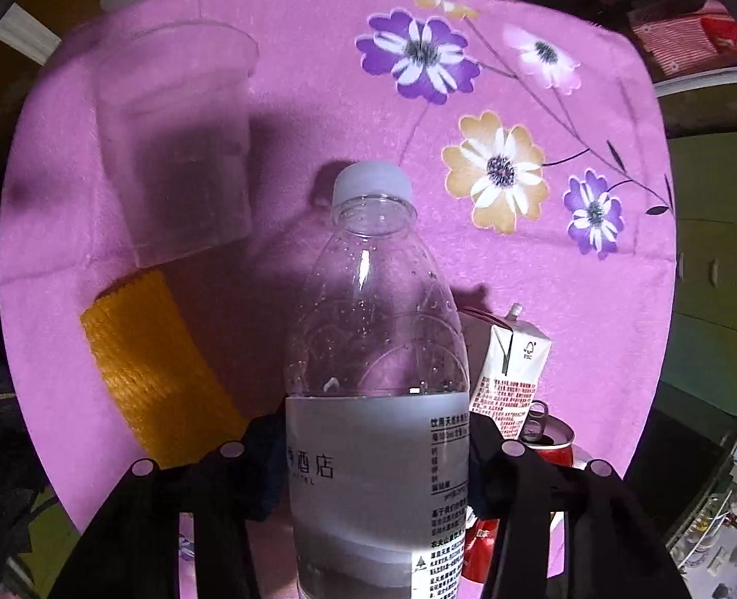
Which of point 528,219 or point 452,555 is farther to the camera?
point 528,219

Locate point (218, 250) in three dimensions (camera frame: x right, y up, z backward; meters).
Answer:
(-0.066, 0.022, -0.126)

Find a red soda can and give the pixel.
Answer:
(561, 456)

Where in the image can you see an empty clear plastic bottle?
[376, 385]

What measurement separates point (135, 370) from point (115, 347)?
1.4 cm

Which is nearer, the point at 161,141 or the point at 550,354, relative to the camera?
the point at 161,141

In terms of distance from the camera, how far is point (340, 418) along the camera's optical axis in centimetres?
7.1

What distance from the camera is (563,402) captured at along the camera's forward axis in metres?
0.176

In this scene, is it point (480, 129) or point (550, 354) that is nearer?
point (480, 129)

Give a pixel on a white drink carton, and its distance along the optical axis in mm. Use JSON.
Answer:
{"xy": [511, 375], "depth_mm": 114}

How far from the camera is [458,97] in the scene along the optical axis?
13.6 centimetres

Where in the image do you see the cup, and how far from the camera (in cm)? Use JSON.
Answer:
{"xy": [177, 145], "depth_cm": 11.5}

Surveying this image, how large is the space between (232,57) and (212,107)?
3.1cm

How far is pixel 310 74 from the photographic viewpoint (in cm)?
12.1

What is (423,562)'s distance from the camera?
0.060 metres

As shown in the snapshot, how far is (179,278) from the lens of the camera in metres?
0.124

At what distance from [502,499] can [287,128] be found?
156mm

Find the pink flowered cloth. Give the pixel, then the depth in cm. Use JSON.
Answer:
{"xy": [320, 104], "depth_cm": 12.5}

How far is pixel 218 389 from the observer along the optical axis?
12.5 centimetres

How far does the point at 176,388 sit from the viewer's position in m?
0.115

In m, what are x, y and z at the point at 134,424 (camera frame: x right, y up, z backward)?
(-0.109, -0.057, -0.108)

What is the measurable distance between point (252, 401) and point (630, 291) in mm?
260
